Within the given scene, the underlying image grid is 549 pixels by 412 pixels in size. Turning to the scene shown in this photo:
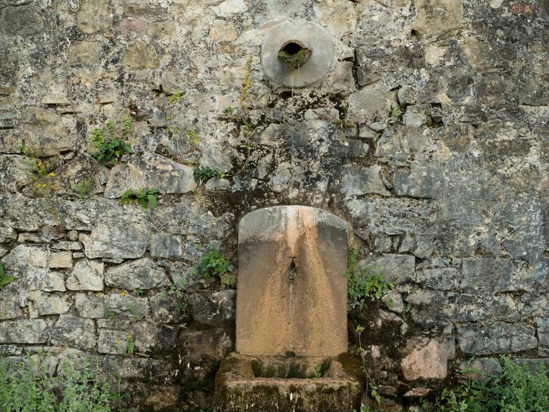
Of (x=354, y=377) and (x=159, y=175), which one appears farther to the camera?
(x=159, y=175)

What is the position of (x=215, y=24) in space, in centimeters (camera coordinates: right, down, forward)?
(-40, -124, 398)

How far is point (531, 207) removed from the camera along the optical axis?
12.6 feet

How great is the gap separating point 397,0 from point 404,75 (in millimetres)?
522

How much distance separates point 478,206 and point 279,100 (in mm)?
1501

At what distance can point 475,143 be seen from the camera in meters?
3.87

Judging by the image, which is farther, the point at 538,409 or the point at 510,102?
the point at 510,102

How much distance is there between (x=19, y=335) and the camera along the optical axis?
3808 mm

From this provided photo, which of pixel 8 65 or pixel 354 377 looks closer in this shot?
pixel 354 377

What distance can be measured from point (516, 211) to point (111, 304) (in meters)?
2.72

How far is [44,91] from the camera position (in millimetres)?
3985

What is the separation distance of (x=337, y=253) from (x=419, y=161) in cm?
84

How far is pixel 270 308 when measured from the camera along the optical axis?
354cm

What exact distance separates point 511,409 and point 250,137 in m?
2.28

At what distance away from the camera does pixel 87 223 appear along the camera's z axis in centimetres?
389

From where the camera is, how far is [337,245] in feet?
12.1

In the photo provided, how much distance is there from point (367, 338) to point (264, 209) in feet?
3.45

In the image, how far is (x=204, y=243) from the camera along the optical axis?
3.83 m

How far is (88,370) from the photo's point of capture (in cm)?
371

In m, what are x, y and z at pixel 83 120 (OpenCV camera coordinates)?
(-1.29, -0.58, 3.96)

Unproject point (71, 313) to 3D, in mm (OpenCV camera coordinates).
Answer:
(-1316, 700, 3811)
